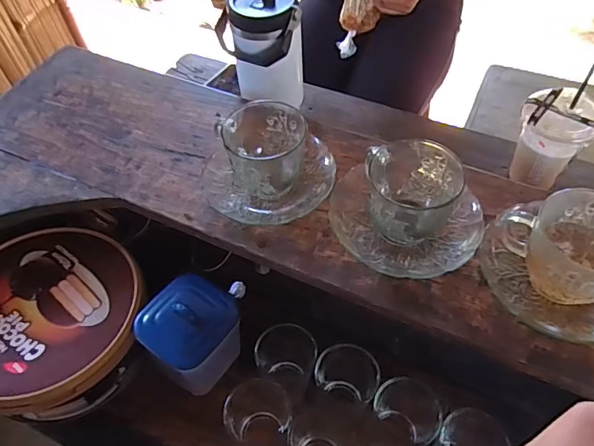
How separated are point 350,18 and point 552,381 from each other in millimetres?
621

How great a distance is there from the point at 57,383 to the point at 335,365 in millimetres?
287

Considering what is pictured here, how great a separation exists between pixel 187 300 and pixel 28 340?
155 millimetres

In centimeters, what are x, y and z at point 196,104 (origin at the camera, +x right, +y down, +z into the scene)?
(-12.5, -14.6, 58.0)

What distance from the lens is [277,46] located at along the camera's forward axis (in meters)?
0.554

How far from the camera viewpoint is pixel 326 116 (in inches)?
30.72

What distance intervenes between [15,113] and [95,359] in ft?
1.091

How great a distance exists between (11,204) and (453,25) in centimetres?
84.1

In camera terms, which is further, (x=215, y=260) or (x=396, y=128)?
(x=396, y=128)

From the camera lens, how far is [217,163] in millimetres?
511

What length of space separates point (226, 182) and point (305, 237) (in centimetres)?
11.0

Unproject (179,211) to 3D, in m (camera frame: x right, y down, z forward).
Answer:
(-0.120, -0.011, 0.478)

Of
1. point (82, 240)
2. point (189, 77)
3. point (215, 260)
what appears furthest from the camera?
point (189, 77)

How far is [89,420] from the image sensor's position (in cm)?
48.6

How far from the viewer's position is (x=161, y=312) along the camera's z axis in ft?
1.524

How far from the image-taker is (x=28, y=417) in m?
0.446

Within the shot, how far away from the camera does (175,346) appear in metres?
0.449

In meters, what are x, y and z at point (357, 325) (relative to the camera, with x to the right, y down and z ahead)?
(0.072, 0.123, 0.561)

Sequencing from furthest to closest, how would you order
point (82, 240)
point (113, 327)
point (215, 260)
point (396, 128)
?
point (396, 128)
point (215, 260)
point (82, 240)
point (113, 327)

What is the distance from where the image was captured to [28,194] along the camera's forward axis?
493mm

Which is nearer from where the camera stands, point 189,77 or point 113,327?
point 113,327

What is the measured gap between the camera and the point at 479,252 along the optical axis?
1.376ft

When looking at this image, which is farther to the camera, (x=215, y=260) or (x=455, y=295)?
(x=215, y=260)
